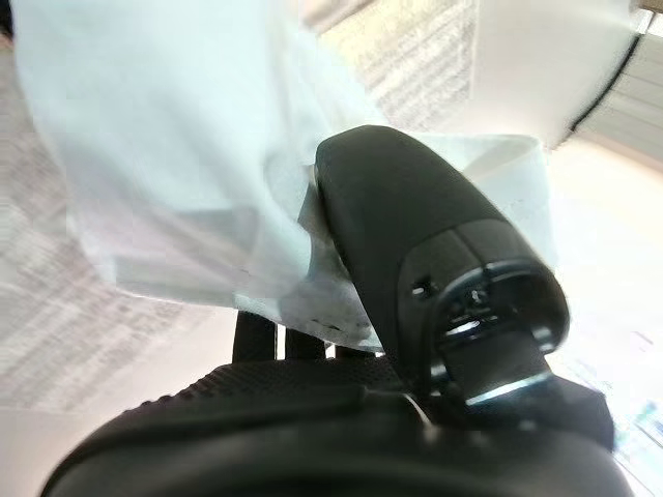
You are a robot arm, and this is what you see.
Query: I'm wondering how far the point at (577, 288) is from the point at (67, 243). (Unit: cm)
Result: 240.8 cm
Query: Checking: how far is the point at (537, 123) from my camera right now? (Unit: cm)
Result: 207.2 cm
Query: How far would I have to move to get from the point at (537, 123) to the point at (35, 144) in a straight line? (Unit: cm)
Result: 250.0 cm
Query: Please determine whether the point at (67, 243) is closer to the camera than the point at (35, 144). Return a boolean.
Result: false
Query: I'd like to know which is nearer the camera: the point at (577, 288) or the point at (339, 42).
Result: the point at (339, 42)
